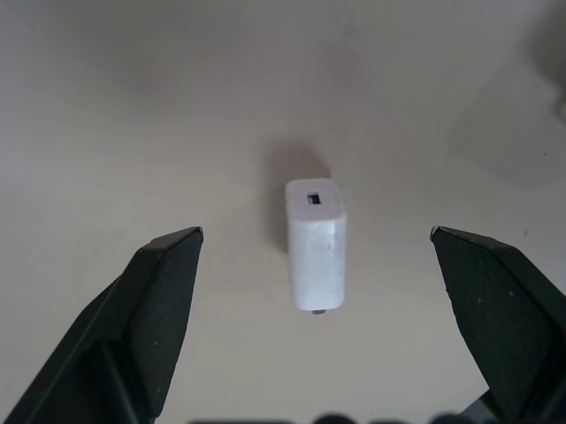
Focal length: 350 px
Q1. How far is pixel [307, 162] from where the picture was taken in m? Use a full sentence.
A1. The distance from the camera to pixel [307, 162] is 0.150 m.

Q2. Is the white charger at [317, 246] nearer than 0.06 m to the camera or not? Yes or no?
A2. No.

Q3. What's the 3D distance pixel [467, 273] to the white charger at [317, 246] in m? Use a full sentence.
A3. The direct distance between pixel [467, 273] and the white charger at [317, 246] works out to 0.055 m.

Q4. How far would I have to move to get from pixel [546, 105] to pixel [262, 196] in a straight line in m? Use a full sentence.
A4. The estimated distance from pixel [262, 196] to pixel [546, 105] is 0.125 m.

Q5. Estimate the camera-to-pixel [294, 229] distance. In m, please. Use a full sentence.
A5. The estimated depth of pixel [294, 229] from the camera is 0.128 m.

